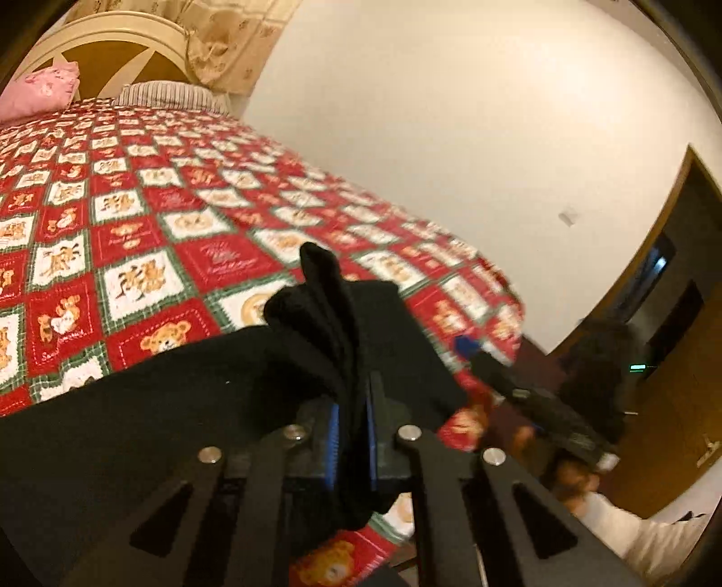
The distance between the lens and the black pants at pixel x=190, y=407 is 12.6 cm.
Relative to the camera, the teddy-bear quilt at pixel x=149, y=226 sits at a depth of 26.3 cm.
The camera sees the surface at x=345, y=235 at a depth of 41.9 cm.
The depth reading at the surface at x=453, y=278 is 42.7 cm.
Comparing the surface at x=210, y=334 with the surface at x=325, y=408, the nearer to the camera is the surface at x=325, y=408.
